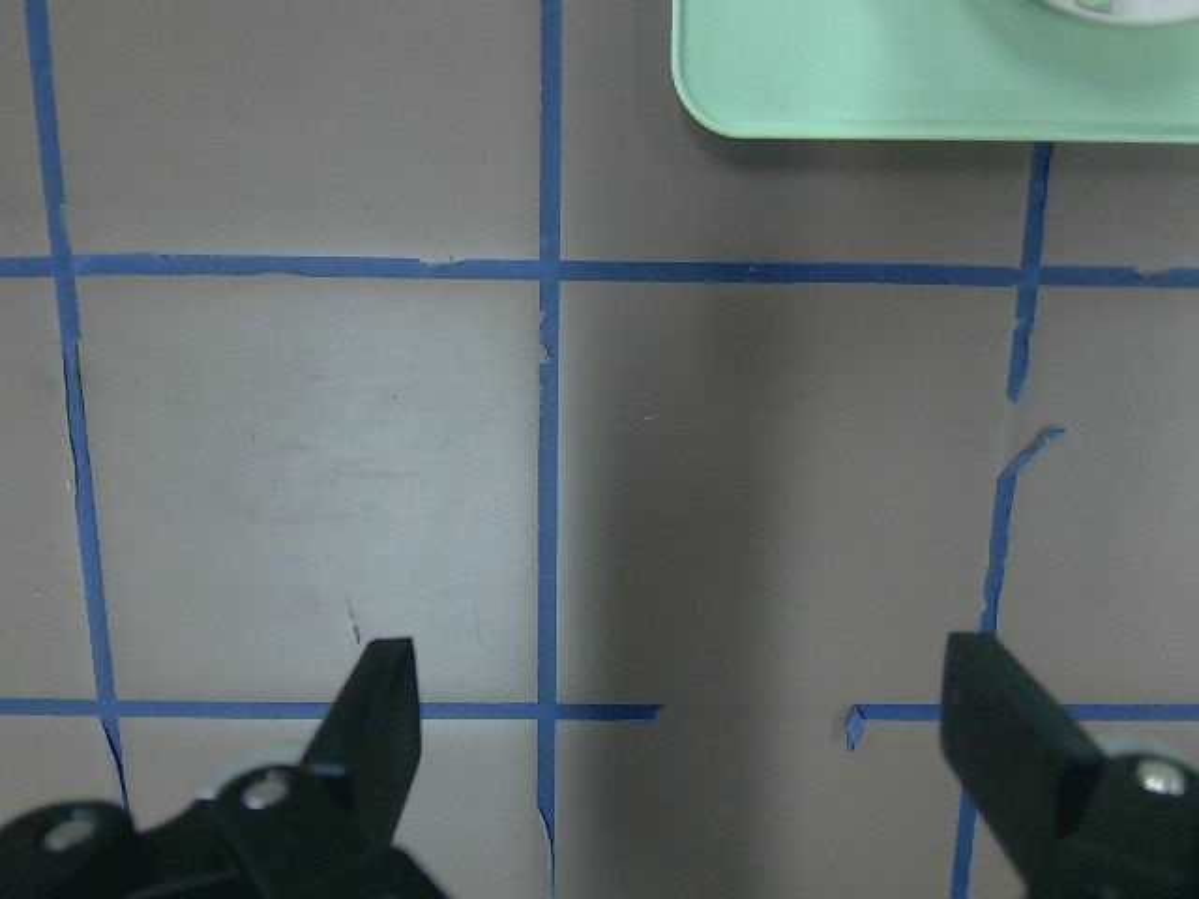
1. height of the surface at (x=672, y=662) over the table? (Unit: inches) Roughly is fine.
0
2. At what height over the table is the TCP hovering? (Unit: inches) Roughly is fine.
12
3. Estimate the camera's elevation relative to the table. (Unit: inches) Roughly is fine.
18
